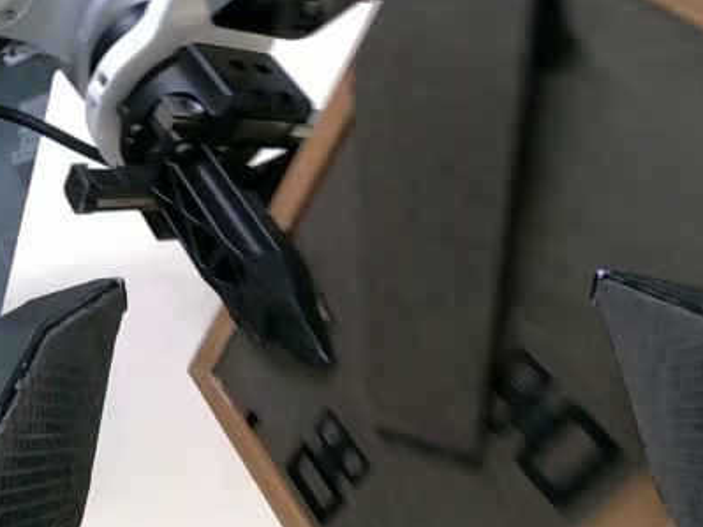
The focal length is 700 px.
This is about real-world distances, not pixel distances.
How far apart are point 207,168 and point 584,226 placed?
10.8cm

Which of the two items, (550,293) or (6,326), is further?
(550,293)

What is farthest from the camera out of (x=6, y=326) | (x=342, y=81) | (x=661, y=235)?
(x=342, y=81)

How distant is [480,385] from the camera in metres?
0.152

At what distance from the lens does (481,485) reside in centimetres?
15.5

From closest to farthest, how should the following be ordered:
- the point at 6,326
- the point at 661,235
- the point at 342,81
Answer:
the point at 6,326
the point at 661,235
the point at 342,81

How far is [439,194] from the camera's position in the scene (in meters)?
0.152

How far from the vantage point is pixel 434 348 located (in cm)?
15.9

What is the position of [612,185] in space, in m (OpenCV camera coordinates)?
(0.047, -0.014, 0.130)

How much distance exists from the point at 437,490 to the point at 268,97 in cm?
12.1

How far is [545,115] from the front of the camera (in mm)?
137

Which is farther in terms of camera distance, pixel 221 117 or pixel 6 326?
pixel 221 117

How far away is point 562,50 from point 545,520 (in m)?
0.093

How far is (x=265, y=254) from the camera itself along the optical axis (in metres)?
0.186

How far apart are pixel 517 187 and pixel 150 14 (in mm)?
127

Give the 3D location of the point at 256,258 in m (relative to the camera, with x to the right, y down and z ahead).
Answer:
(-0.026, -0.002, 0.186)

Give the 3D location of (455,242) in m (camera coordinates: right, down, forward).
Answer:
(0.022, -0.005, 0.151)

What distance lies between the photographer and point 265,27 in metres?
0.211

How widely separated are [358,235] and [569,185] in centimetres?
5.5

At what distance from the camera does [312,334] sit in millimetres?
184

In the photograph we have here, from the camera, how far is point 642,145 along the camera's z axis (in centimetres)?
12.5

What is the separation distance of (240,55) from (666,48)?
0.134 meters

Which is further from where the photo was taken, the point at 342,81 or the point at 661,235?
the point at 342,81
